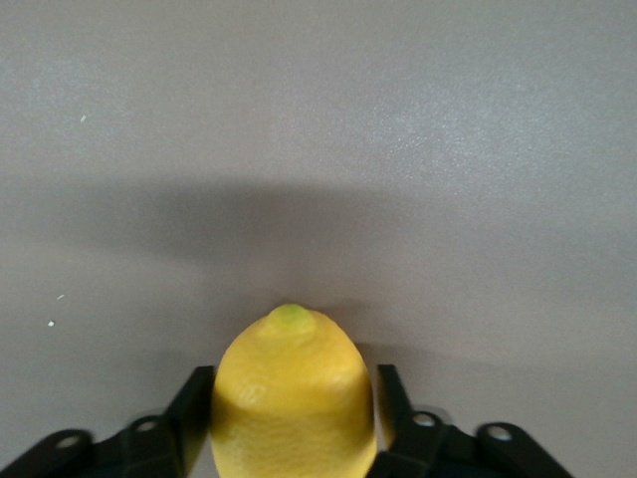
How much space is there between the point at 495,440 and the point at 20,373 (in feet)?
0.699

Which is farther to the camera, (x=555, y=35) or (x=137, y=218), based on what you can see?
(x=137, y=218)

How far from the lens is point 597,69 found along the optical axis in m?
0.147

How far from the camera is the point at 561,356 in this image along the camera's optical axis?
16.7cm

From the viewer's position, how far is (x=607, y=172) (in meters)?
0.153

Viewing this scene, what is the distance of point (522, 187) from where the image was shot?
0.157m

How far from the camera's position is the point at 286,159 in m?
0.162

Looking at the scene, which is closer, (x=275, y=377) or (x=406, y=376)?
(x=275, y=377)

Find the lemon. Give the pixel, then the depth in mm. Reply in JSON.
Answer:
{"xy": [294, 419], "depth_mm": 124}

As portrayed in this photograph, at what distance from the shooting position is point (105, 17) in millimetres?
158

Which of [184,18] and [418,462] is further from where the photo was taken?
[184,18]

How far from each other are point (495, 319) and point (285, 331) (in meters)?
0.092

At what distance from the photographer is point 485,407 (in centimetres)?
17.3

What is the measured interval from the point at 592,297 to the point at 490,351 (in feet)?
0.158

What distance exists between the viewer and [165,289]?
0.575 ft

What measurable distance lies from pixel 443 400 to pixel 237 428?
0.316ft

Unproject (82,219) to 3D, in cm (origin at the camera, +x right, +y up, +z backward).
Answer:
(-10.8, 0.9, -17.3)

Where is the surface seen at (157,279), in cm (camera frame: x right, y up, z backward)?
(-7.4, -1.8, -17.5)
